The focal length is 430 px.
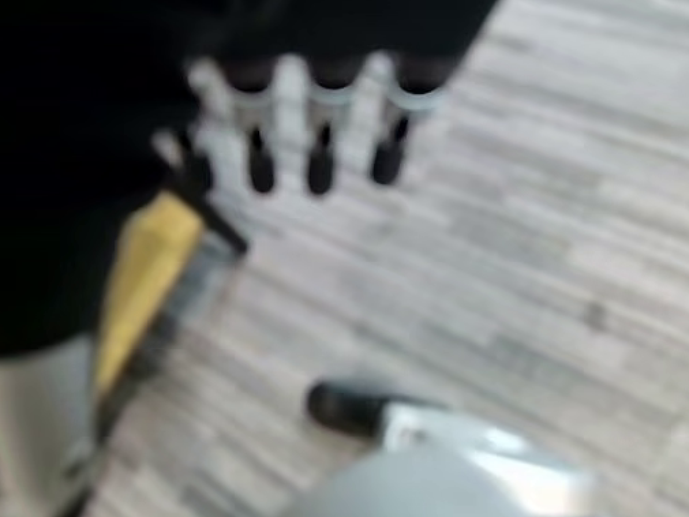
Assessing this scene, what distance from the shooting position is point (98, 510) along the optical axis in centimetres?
58.7

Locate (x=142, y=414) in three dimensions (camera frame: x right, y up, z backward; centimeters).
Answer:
(-30.8, -23.8, -63.1)

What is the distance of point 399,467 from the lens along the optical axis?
0.139 metres

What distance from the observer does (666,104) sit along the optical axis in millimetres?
689

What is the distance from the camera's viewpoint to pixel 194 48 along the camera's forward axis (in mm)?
63

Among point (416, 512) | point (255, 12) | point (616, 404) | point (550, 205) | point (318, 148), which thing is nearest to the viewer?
point (255, 12)

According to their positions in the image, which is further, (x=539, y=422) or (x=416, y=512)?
(x=539, y=422)

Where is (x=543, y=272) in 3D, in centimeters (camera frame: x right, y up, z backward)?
(27.2, -1.9, -62.6)

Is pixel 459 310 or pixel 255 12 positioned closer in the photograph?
pixel 255 12

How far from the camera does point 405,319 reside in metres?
0.628

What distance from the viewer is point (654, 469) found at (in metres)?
0.528

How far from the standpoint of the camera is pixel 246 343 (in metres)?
0.649

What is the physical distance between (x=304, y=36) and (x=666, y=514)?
0.650 meters

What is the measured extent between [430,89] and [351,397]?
1.659 feet

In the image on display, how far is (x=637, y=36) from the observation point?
0.738 m

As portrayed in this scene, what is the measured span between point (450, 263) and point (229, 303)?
0.346 metres

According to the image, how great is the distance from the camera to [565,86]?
2.379ft

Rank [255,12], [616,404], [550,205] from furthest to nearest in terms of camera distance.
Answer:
[550,205] > [616,404] > [255,12]

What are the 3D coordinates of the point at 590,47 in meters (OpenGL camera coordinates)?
(0.394, 0.342, -0.744)

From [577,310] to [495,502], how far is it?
0.538 meters

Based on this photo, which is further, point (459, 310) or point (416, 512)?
point (459, 310)

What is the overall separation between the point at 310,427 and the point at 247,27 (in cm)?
58.9

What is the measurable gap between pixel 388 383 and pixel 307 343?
0.422 ft
